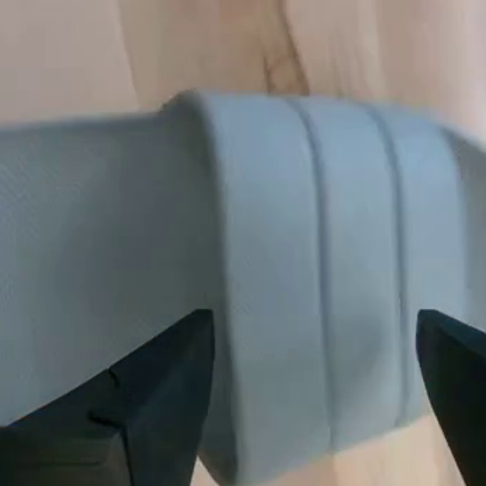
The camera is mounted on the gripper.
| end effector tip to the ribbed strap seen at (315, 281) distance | 1.2 centimetres |
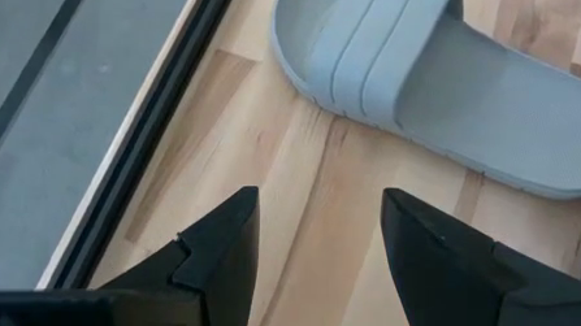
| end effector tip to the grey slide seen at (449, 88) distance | 21.1 centimetres |
